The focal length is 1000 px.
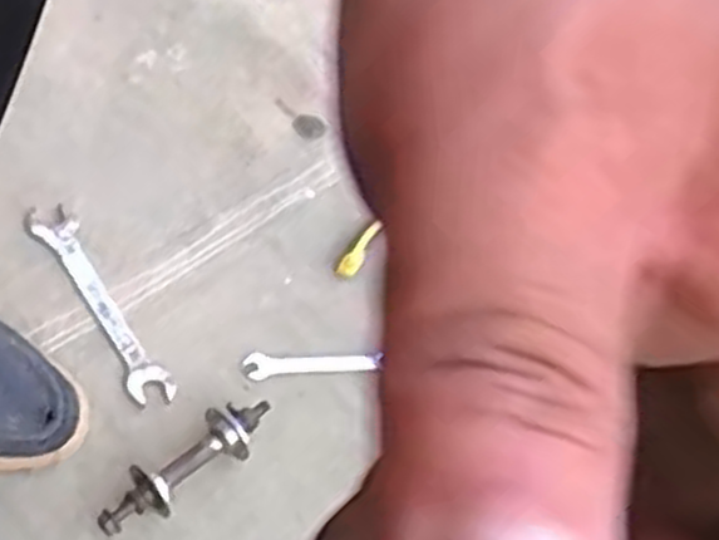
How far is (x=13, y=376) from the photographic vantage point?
0.62m

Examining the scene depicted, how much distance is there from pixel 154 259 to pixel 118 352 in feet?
0.28

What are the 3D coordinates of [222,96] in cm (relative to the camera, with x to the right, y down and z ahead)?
(-11.8, -14.5, 85.3)

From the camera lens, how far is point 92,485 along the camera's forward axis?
2.097 ft

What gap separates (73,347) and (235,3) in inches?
15.09

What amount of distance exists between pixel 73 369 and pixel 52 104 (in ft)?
0.81

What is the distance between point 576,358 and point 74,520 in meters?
0.58

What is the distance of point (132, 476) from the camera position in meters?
0.64

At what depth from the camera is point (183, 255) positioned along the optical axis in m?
0.76

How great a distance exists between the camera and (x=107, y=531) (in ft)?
2.00

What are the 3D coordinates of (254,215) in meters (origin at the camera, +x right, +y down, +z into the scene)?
(-0.085, -0.042, 0.794)

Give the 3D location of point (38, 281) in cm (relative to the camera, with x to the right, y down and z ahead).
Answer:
(-23.2, 0.7, 70.3)

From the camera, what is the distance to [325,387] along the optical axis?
73.3 centimetres

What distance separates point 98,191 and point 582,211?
69.3 cm

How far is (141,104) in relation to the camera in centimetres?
82.9

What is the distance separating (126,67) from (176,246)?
0.18 metres

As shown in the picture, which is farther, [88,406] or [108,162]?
[108,162]

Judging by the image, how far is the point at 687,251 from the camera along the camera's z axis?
0.13m

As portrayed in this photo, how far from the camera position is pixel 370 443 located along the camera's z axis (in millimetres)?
720
